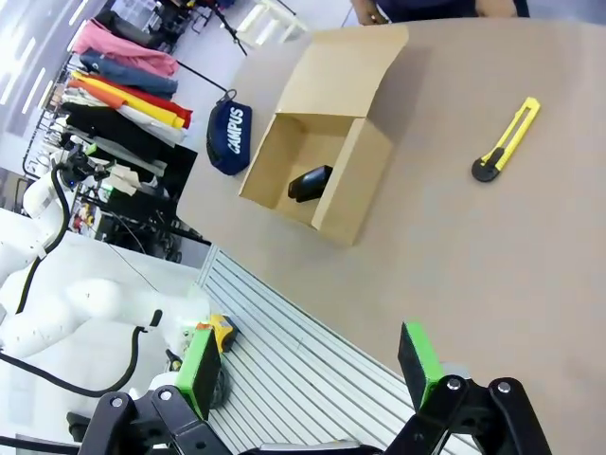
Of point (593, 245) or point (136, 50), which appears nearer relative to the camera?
point (593, 245)

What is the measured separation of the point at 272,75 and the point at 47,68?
21.598 ft

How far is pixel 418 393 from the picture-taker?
0.116 m

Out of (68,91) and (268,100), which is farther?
(68,91)

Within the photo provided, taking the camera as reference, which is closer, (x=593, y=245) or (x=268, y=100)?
(x=593, y=245)

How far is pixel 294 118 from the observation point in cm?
64.0

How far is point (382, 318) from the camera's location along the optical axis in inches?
18.53

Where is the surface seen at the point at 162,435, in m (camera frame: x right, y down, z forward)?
(-0.049, 0.069, 0.097)

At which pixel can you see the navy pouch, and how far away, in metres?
(229, 138), 0.813 metres

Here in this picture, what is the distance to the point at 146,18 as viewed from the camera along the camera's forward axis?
231.71 inches

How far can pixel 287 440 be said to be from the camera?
676mm

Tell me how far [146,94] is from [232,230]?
4.515ft

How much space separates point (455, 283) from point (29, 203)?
3.581 feet

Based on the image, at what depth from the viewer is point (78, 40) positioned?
1464mm

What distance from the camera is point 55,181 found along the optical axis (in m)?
0.827

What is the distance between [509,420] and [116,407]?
5.00 inches

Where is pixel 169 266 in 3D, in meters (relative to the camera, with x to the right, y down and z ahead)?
(-0.909, 0.219, 2.199)

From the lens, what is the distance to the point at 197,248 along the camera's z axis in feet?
9.439
